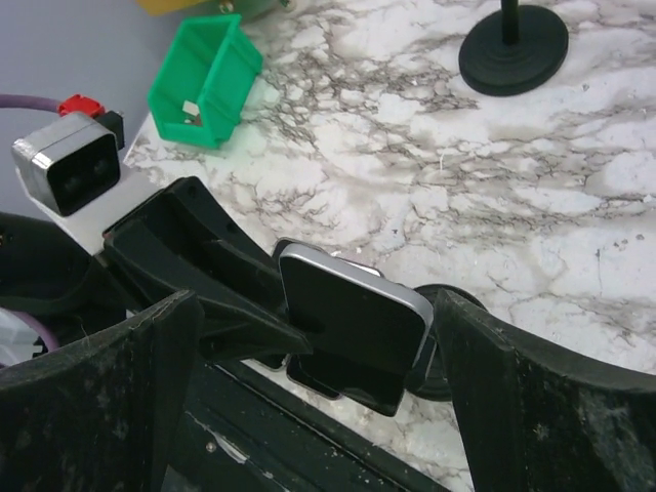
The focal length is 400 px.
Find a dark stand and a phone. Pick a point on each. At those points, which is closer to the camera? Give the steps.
Dark stand: at (516, 48), depth ≈ 43.2 cm
Phone: at (359, 317), depth ≈ 18.9 cm
Compare the depths: 18.9 < 43.2
Closer to the camera: phone
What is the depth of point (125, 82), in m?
0.71
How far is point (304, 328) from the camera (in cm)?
21.9
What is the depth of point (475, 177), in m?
0.43
